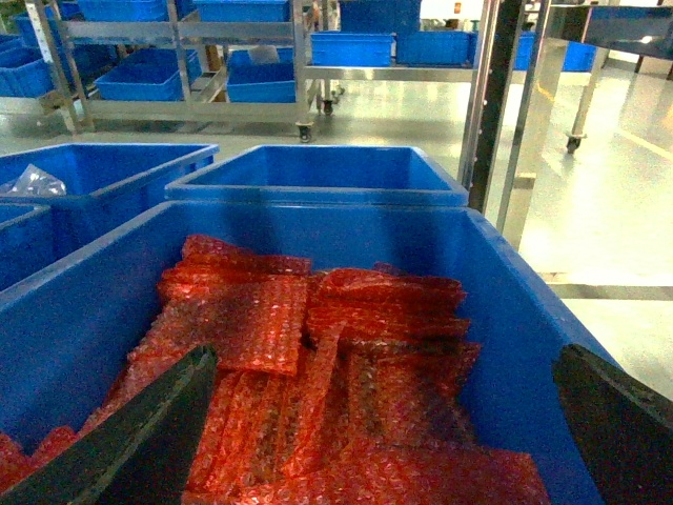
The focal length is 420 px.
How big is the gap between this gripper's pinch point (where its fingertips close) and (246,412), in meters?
0.210

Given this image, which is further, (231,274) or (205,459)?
(231,274)

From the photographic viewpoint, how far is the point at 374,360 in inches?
14.39

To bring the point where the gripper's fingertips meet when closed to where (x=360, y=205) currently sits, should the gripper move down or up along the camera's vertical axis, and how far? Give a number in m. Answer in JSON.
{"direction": "up", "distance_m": 0.085}

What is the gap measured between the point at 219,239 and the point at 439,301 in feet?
0.831

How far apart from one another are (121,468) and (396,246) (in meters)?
0.429

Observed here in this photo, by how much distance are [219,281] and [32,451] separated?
0.653ft

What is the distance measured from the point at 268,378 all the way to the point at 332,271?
115 mm

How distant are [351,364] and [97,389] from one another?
19.8 centimetres

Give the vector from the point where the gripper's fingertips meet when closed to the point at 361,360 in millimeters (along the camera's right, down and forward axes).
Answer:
(6, 61, 260)

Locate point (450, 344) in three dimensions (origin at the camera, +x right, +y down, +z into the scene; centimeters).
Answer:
(9.6, 7.4, 37.9)

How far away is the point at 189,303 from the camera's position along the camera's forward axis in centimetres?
39.3

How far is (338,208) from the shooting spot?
1.523 feet

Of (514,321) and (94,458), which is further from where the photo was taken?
(514,321)

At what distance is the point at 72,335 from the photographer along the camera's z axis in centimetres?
29.8

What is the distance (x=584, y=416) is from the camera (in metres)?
0.090

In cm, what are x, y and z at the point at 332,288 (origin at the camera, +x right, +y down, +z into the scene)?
(-1.0, 2.5, 38.4)

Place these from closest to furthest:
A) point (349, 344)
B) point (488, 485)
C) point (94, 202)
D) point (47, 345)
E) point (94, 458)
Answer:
point (94, 458) → point (488, 485) → point (47, 345) → point (349, 344) → point (94, 202)

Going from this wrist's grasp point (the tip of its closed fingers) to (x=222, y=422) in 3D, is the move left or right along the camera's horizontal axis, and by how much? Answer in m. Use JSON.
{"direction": "left", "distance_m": 0.086}

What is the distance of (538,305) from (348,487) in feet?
0.498

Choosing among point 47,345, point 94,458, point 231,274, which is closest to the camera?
point 94,458

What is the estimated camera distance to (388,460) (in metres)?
0.232

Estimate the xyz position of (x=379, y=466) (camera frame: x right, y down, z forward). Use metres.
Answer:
(0.019, 0.111, 0.228)

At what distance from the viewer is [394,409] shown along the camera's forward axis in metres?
0.315

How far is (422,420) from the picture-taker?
31.2cm

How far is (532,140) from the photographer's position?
0.670 m

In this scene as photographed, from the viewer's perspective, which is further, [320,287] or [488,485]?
[320,287]
